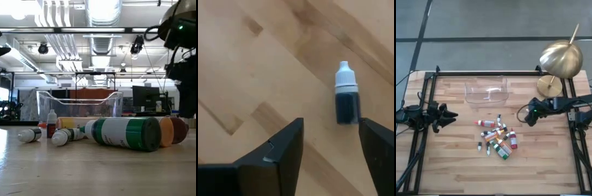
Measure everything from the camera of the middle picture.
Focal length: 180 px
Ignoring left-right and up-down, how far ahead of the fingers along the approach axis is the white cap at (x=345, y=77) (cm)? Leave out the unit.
3.7
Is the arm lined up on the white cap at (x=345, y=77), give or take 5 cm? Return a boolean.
True
